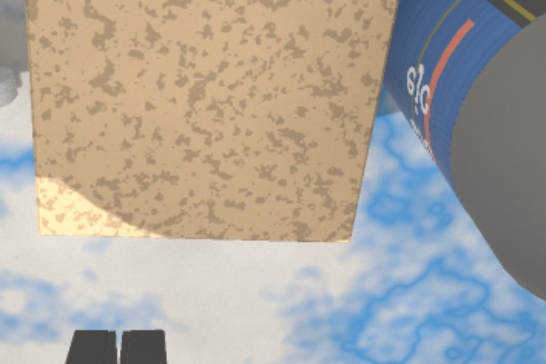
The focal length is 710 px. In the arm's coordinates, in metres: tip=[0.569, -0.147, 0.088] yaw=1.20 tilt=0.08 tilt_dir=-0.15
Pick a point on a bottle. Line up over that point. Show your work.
Bottle: at (542, 99)
Going straight down, the gripper lands at: (136, 127)
Offset right in the image ≈ 0.062 m
Offset up in the image ≈ 0.031 m
Image right, in the arm's axes = (cos(yaw), sin(yaw)) = (cos(1.20), sin(1.20)) = (0.362, 0.932)
Image up, in the arm's axes = (-sin(yaw), cos(yaw)) = (-0.932, 0.362)
Move = offset right * image right + offset up * image up = 0.062 * (0.362, 0.932) + 0.031 * (-0.932, 0.362) = (-0.006, 0.069) m
New position = tip + move = (0.569, -0.147) + (-0.006, 0.069) = (0.563, -0.078) m
Distance to move = sqrt((-0.006)^2 + 0.069^2) = 0.069 m
Lined up before moving (within 0.02 m)? 0.069 >= 0.02, so no
